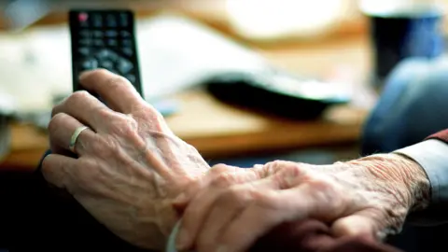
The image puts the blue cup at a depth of 123 centimetres.
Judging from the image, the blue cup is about 8 centimetres long.
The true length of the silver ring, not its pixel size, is 2 centimetres.
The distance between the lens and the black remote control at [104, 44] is 90 centimetres.
